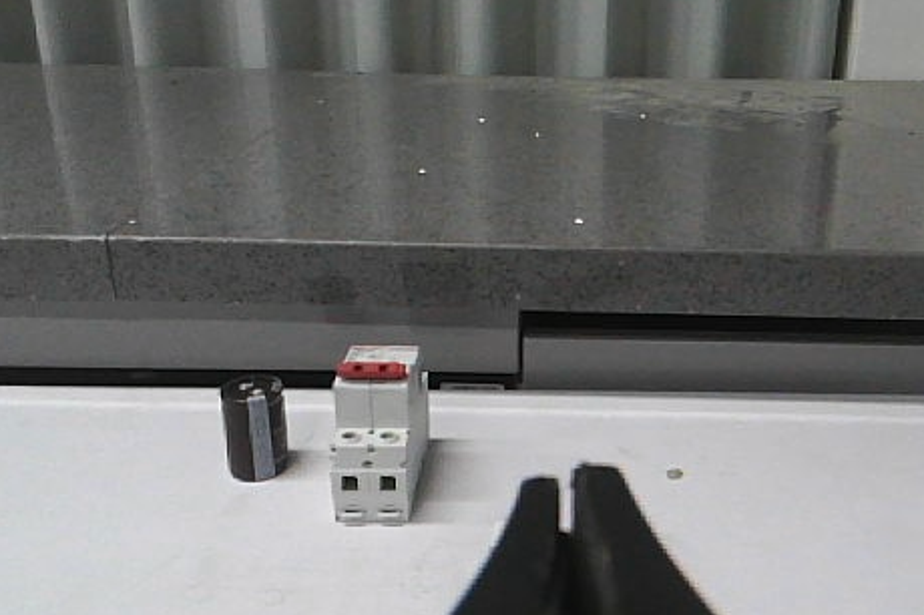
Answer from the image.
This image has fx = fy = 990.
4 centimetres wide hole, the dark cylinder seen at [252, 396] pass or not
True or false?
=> True.
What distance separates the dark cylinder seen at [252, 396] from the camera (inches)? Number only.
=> 19
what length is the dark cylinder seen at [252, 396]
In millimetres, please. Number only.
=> 50
